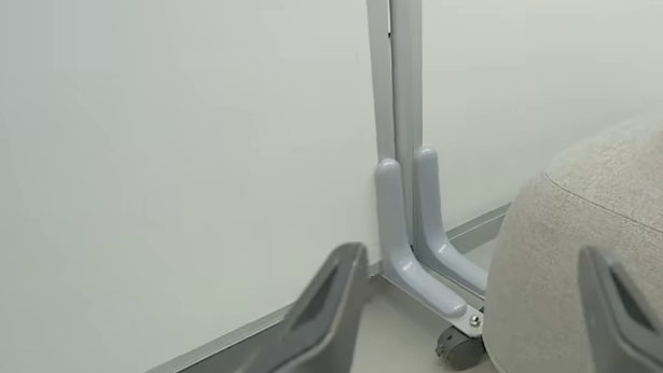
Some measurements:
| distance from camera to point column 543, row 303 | 431mm |
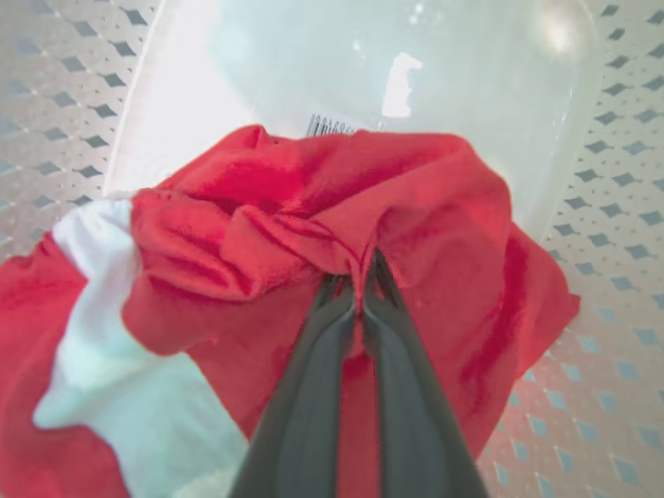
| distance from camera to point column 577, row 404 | 128mm |
